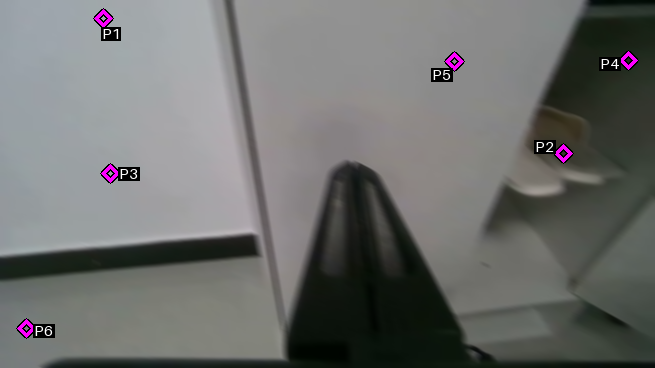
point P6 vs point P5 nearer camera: Point P5
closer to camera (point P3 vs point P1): Point P1
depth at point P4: 48 centimetres
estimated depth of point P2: 49 centimetres
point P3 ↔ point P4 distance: 88 centimetres
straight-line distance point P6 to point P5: 94 centimetres
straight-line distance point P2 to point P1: 70 centimetres
